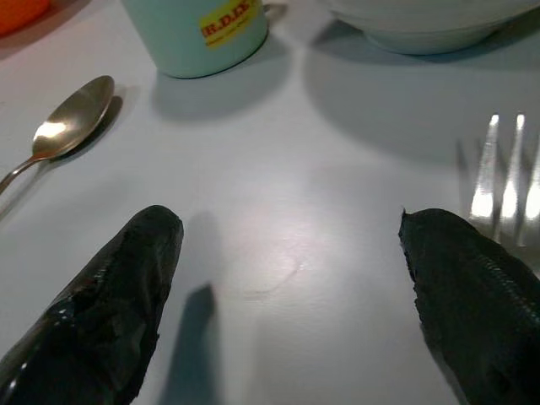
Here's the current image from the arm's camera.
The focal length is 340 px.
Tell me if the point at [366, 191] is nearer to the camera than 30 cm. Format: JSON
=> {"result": true}
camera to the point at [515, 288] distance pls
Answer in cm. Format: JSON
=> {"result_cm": 6.1}
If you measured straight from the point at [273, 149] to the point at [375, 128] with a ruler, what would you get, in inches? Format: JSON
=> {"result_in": 1.7}
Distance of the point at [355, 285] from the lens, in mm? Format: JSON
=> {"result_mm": 103}
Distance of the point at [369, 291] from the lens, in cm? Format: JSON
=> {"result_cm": 10.1}
